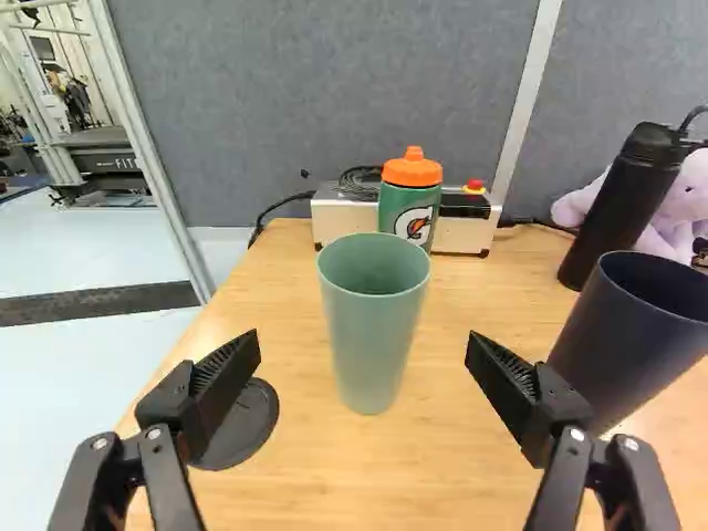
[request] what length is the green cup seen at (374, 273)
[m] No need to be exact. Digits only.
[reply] 0.17
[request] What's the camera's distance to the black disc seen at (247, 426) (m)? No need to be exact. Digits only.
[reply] 0.26
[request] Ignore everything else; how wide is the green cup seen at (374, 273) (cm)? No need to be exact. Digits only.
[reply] 7
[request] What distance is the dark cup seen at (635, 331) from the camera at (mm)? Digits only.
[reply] 172
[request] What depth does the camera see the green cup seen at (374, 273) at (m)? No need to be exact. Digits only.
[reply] 0.26
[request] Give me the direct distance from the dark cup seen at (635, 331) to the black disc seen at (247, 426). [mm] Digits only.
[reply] 329
